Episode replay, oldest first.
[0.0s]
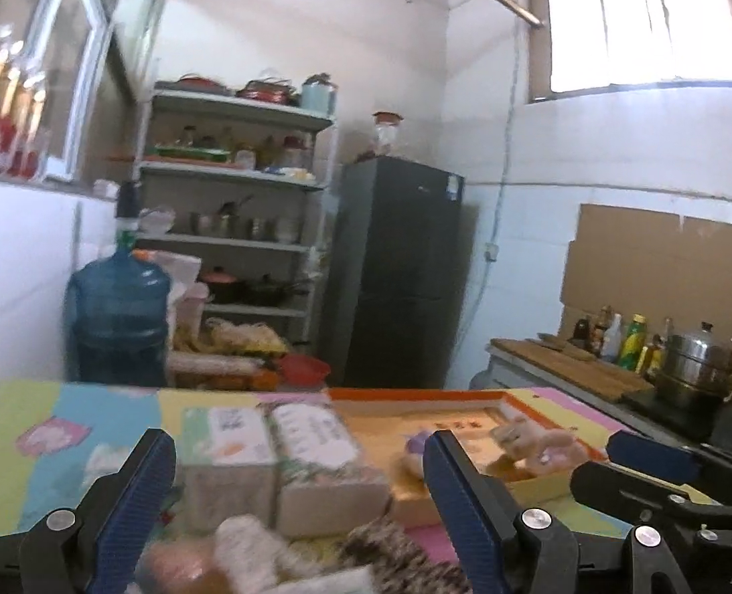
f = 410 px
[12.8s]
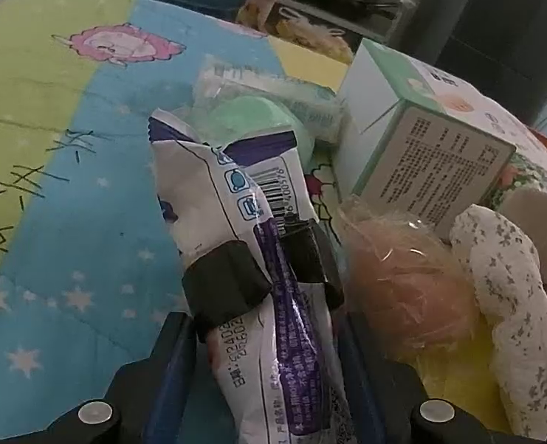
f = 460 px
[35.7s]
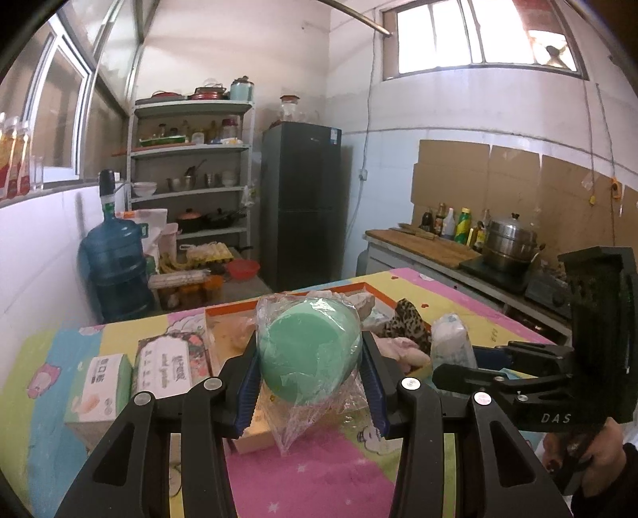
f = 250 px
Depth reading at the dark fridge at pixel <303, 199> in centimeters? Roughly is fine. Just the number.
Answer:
199
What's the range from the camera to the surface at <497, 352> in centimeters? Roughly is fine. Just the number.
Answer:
16
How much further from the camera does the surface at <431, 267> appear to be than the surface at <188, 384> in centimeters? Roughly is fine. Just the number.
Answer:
83
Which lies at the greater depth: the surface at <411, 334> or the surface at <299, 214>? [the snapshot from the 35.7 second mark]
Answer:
surface at <299, 214>
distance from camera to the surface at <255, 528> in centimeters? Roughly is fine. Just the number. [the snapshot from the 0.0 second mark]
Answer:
22
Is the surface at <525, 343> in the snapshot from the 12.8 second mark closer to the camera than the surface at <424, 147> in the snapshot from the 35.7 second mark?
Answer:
Yes
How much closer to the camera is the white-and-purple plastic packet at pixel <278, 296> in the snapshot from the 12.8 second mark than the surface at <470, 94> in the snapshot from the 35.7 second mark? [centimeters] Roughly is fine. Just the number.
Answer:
93
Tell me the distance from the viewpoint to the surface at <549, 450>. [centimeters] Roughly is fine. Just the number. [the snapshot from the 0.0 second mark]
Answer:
41
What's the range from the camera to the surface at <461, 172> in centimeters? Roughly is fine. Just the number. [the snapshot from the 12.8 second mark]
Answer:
20
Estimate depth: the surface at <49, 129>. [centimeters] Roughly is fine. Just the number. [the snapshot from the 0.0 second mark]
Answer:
79
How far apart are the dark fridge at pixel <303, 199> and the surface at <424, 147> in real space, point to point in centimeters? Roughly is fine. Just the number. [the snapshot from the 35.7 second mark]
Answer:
105
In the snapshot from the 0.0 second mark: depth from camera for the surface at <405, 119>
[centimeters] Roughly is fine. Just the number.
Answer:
269
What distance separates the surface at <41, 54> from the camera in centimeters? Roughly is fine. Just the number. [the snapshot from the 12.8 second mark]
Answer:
24
